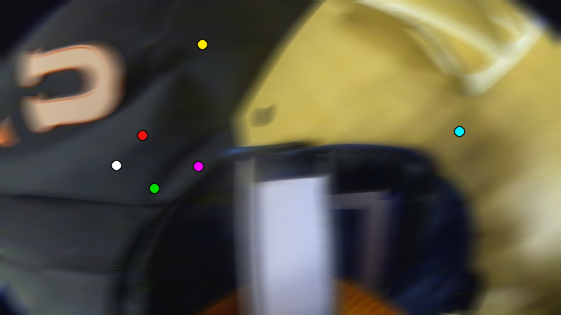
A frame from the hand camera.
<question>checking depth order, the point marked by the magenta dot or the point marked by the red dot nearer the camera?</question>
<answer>the point marked by the red dot</answer>
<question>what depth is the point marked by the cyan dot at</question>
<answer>185 mm</answer>
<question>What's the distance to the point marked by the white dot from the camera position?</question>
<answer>514 mm</answer>
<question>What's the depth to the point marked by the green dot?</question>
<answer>621 mm</answer>
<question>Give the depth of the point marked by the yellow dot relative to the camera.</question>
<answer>439 mm</answer>
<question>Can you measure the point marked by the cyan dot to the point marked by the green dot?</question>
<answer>753 mm</answer>
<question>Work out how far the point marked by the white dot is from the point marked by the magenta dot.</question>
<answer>276 mm</answer>
